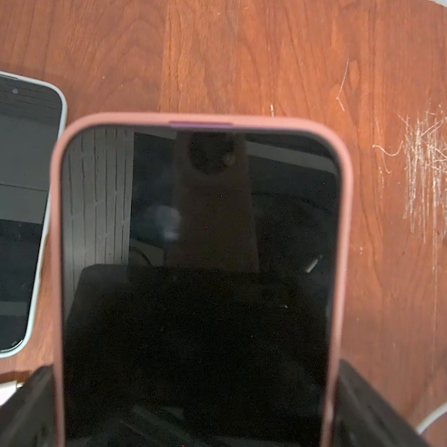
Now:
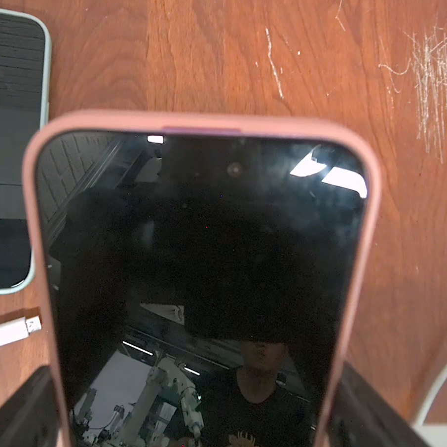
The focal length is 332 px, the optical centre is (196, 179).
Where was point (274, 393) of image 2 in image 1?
moved
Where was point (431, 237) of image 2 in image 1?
[410, 315]
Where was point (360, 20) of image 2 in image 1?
[359, 102]
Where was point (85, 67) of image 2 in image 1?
hidden
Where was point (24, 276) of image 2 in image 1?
[19, 340]
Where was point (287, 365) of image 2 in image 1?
moved
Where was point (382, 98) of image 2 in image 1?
[374, 178]
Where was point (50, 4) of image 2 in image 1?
[69, 70]
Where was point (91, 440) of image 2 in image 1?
moved
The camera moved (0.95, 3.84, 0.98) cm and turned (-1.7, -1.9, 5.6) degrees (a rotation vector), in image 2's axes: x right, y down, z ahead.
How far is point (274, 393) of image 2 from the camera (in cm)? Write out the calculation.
Same point in image 1: it moved, so can't triangulate
Depth by eye ~ 8.8 cm
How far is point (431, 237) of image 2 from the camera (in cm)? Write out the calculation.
Same point in image 1: (410, 315)
Lens distortion: small, but non-square pixels can throw off triangulation
Depth by eye ~ 27.5 cm
